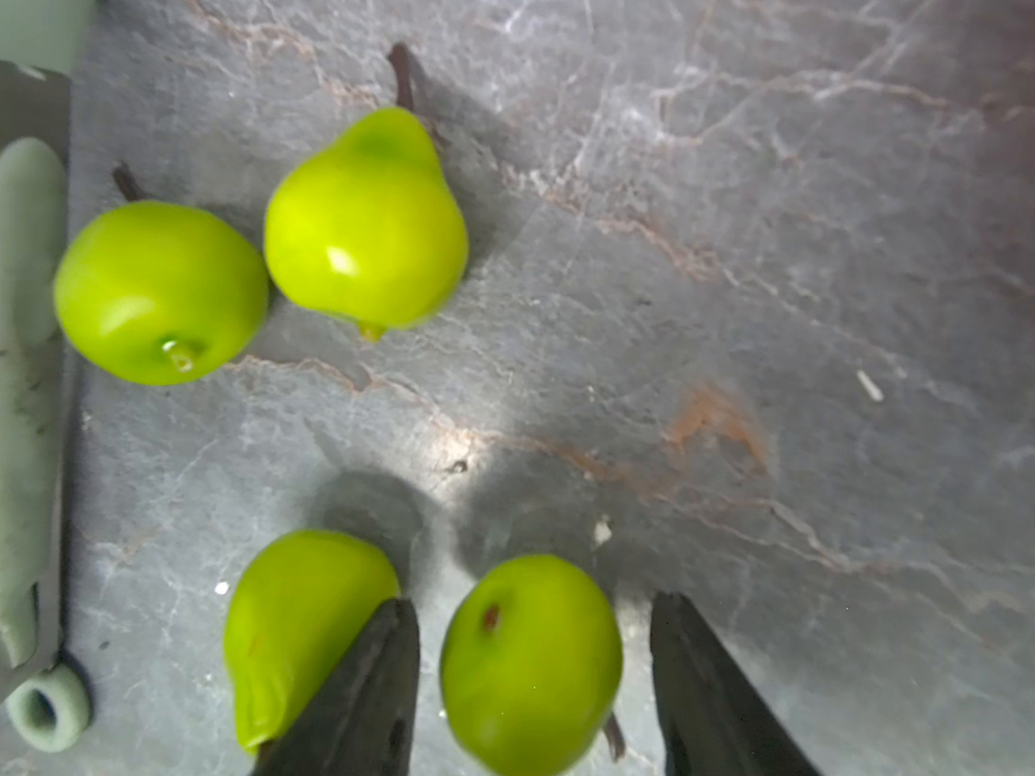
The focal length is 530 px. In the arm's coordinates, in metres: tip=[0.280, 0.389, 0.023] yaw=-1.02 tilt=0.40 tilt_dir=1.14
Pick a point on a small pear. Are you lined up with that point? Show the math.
Small pear: pixel (366, 238)
Spot straight below the gripper: (537, 625)
Offset right in the picture ≈ -0.022 m
Offset up in the picture ≈ 0.064 m
Picture right, in the arm's axes = (cos(yaw), sin(yaw)) = (cos(-1.02), sin(-1.02)) = (0.523, -0.852)
Picture up, in the arm's axes = (-sin(yaw), cos(yaw)) = (0.852, 0.523)
Move = offset right × picture right + offset up × picture up = -0.022 × (0.523, -0.852) + 0.064 × (0.852, 0.523) = (0.043, 0.052) m
New position = tip + move = (0.280, 0.389) + (0.043, 0.052) = (0.323, 0.441) m
Length of the move = √(0.043² + 0.052²) = 0.067 m
Lined up (within 0.02 m)? 0.067 ≥ 0.02, so no
